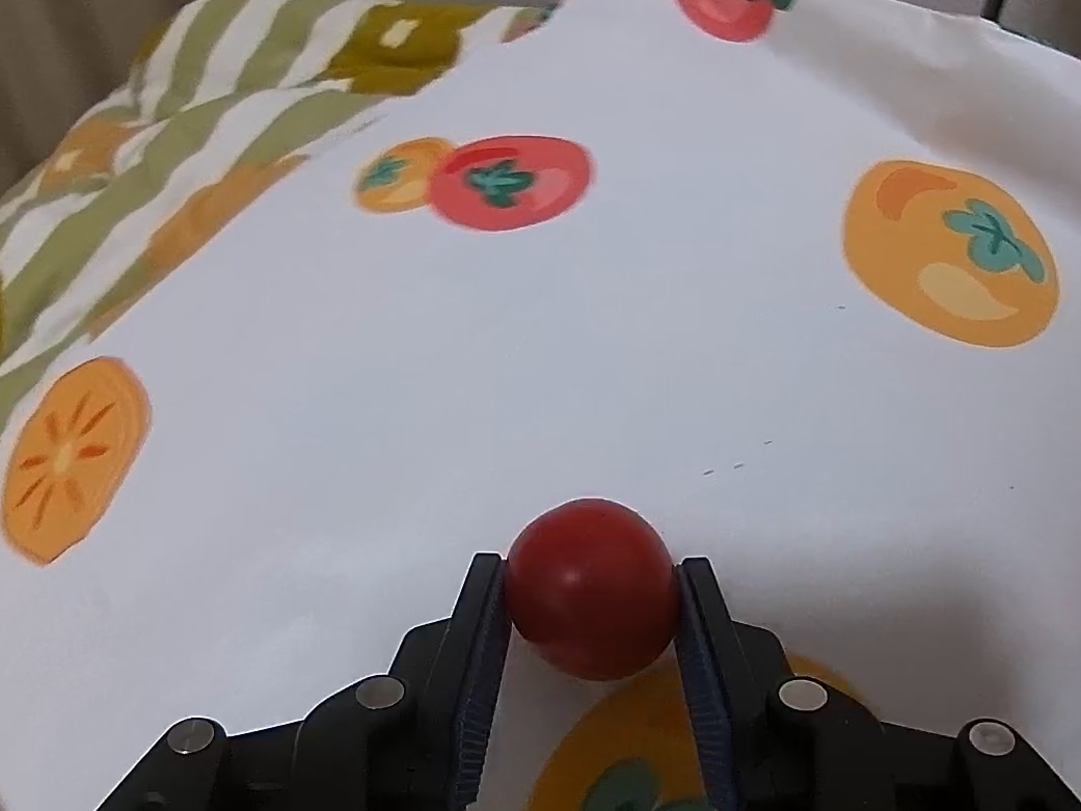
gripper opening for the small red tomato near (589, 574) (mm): 33
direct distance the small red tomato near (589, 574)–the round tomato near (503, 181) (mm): 166
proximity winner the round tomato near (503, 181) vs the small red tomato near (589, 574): small red tomato
